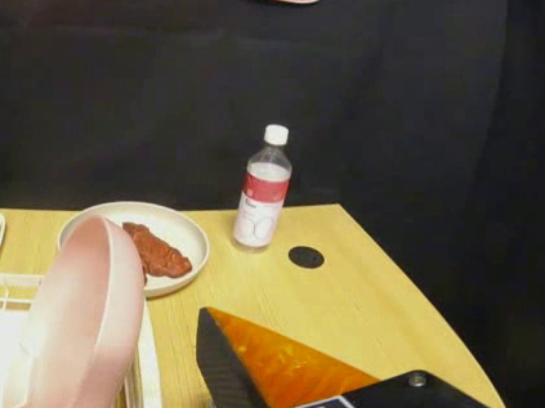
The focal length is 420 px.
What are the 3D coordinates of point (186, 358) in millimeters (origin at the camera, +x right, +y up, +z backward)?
(-70, -175, -389)

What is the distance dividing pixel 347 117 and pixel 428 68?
0.21 m

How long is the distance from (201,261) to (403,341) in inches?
11.12

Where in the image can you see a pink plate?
(80, 336)

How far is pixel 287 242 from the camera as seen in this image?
0.62 m

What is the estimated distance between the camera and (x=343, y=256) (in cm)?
61.1

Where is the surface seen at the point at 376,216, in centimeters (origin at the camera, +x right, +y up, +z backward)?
(22.6, -3.6, -88.0)

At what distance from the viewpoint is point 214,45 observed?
601mm

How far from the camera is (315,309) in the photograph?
1.633 ft

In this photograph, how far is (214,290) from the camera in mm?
499

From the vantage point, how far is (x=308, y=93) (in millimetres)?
701

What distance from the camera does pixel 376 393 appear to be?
94 mm

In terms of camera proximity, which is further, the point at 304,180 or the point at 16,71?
the point at 304,180

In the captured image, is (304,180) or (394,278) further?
(304,180)

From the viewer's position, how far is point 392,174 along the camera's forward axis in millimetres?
836

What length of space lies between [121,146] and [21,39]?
0.25 meters

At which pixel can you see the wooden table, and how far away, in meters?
(370, 310), 0.509 meters

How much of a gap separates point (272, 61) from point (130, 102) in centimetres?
24.2

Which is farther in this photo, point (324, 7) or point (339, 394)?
point (324, 7)

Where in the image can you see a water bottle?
(263, 188)
